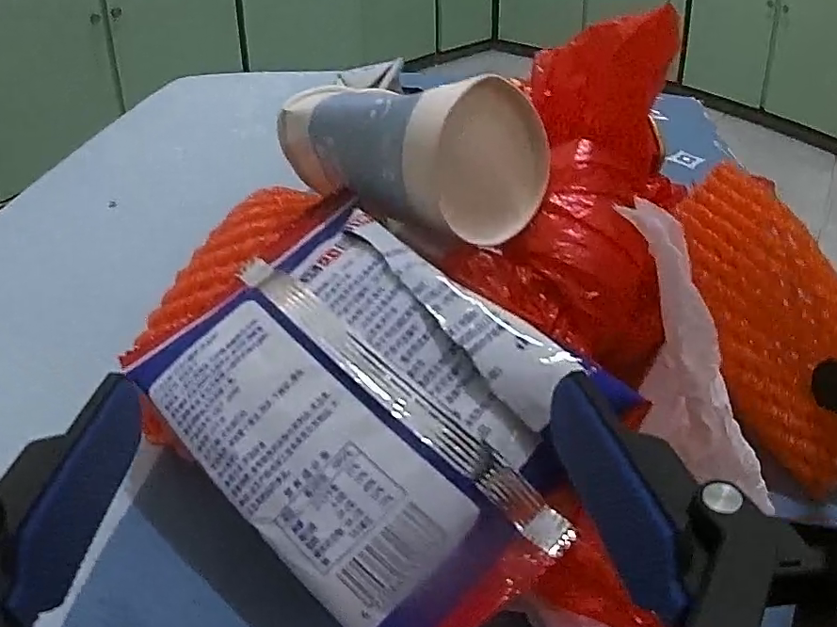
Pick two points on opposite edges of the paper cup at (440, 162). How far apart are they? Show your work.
Real size ≈ 8.8 cm
Opposite edges: (298, 172), (549, 156)
Size in pixels = √((549 - 298)² + (172 - 156)²) = 252 px
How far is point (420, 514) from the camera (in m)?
0.120
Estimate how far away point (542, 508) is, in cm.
12.3
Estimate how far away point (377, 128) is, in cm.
17.3
